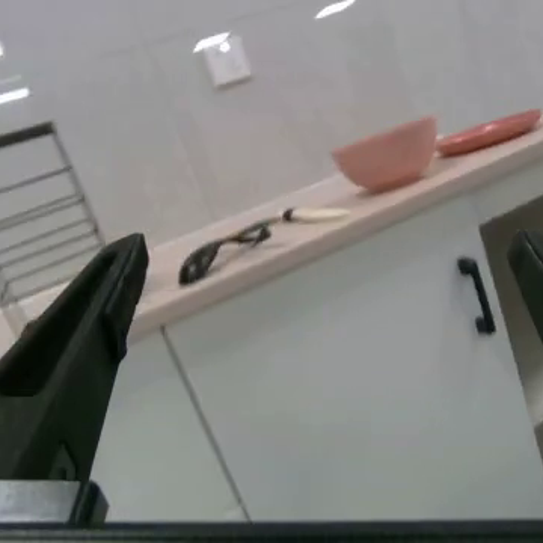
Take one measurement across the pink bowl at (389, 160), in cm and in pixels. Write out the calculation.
Physical span ~ 12.7 cm
Edge pixels: (346, 176), (435, 143)
Span in pixels = sqrt((435 - 346)**2 + (176 - 143)**2) = 95 px
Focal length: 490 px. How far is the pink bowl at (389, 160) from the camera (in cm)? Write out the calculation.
Depth = focal length * physical span / span in pixels = 490 * 12.7 / 95 = 65.5 cm
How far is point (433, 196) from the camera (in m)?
0.57
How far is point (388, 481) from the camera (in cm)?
60.7
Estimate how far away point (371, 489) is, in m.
0.60
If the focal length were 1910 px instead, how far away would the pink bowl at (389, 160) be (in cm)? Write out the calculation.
Depth = focal length * physical span / span in pixels = 1910 * 12.7 / 95 = 255.3 cm
